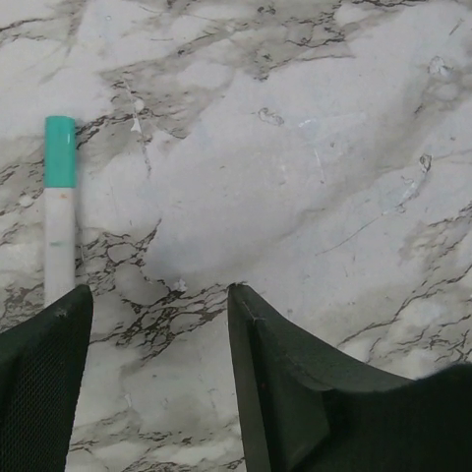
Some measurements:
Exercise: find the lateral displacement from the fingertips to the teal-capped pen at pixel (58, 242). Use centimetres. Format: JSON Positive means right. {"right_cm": -4.7}
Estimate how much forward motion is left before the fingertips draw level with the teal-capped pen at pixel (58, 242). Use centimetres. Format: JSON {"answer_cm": 4.0}
